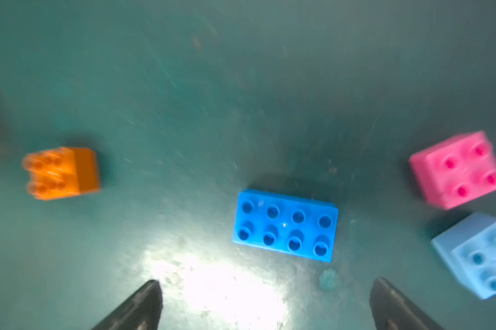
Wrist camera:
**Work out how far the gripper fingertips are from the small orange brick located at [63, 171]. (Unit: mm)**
160 millimeters

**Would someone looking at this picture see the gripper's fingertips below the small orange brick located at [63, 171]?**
yes

